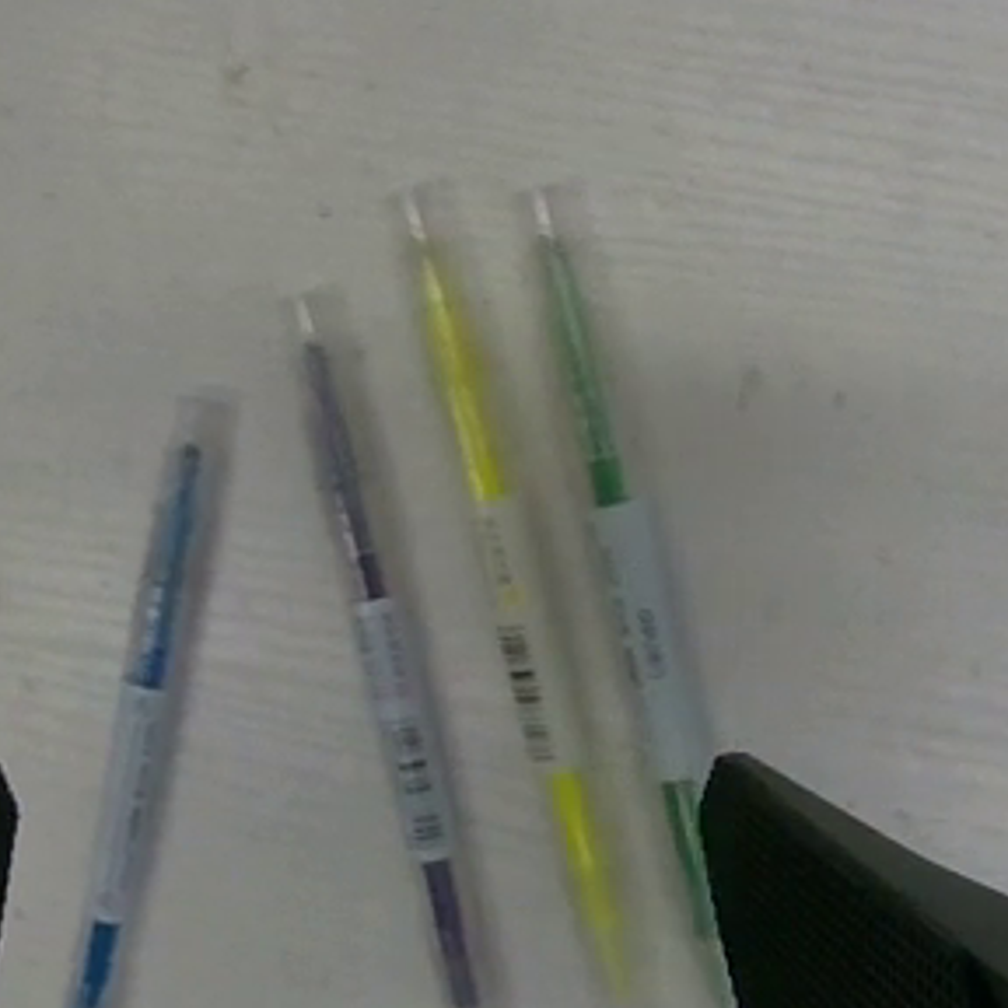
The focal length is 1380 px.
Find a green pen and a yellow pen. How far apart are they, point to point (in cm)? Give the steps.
Green pen: pixel (649, 638), depth ≈ 23.4 cm
Yellow pen: pixel (449, 327), depth ≈ 23.2 cm
Offset in the image plane ≈ 6.3 cm
Depth offset = 23.4 − 23.2 = 0.2 cm
Total distance = √(offset in the image plane² + depth offset²) = √(6.3² + 0.2²) = 6.3 cm
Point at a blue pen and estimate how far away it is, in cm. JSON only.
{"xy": [176, 561], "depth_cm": 25.1}
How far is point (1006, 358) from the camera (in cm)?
21.7
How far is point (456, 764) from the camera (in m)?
0.25
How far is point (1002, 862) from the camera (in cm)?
23.2
